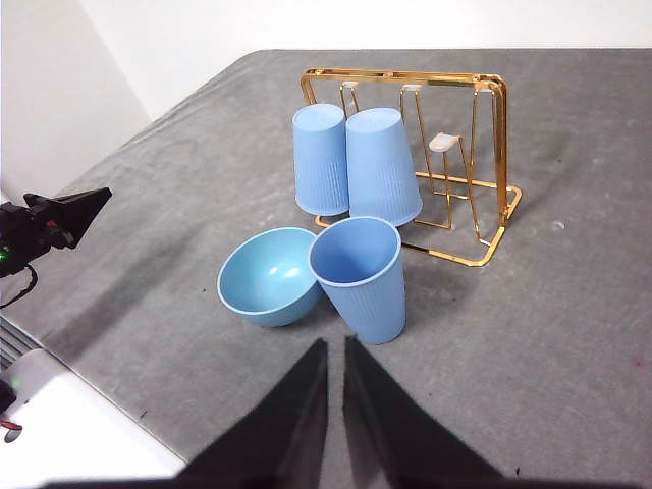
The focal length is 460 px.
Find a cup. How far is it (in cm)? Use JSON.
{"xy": [354, 257], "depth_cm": 43.7}
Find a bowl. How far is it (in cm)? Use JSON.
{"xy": [268, 285], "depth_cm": 52.4}
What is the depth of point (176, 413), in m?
0.454
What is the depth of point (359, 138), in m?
0.449
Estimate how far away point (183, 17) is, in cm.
121.7
